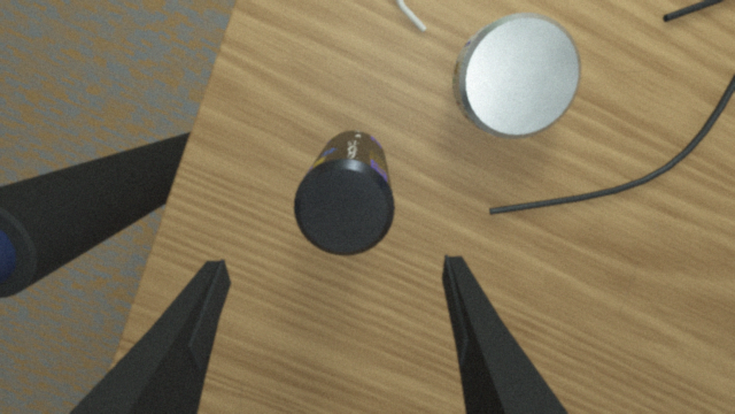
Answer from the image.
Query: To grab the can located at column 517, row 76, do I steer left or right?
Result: right
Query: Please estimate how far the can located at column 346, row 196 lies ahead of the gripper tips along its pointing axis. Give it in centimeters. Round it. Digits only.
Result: 8
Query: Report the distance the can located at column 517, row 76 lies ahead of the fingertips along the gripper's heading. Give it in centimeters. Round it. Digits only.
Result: 19
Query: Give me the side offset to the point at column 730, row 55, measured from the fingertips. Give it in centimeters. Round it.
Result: right 29
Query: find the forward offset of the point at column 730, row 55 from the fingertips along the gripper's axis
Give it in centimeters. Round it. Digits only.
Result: 23
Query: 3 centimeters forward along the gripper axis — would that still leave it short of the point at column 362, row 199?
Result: Yes.
